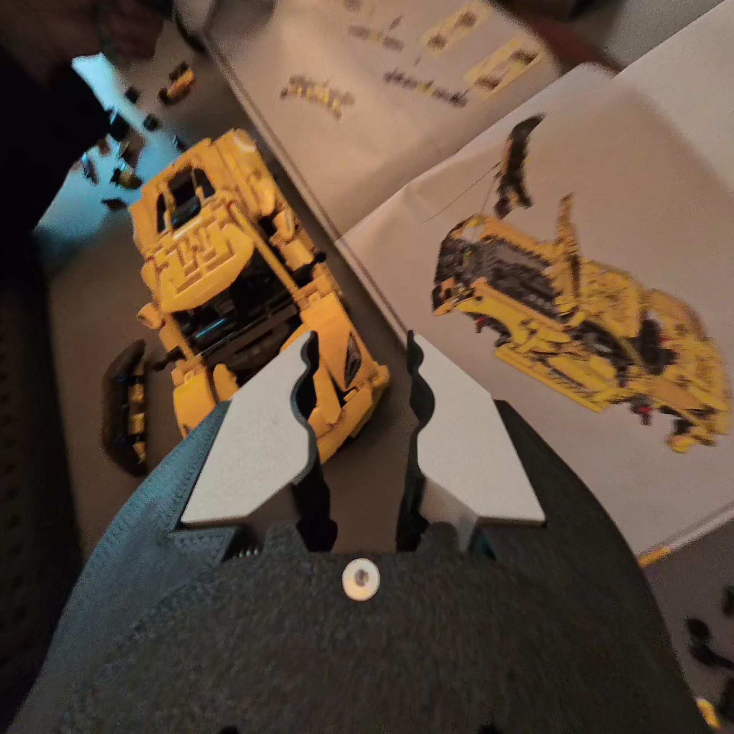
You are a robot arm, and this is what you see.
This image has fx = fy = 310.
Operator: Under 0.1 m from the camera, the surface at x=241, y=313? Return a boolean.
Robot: False
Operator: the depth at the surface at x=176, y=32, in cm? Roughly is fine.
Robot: 37
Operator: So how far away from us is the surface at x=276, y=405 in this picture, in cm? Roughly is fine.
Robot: 9
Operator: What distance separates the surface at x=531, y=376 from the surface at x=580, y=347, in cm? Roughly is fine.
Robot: 3
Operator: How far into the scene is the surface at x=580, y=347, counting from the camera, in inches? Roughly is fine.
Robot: 7
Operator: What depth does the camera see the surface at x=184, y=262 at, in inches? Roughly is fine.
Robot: 8
